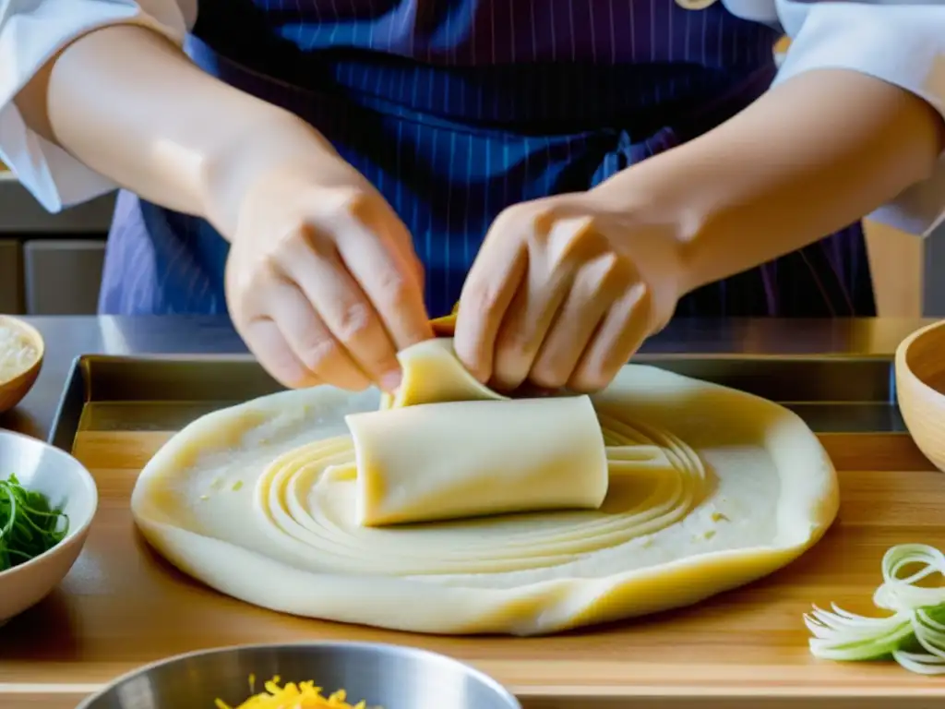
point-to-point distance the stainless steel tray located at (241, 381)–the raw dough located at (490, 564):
25.6 cm
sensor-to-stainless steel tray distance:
103.7 cm
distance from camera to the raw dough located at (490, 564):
83.0 cm
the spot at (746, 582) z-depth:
82.0 cm
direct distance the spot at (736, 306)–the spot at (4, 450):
47.8 cm
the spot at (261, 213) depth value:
88.8 cm
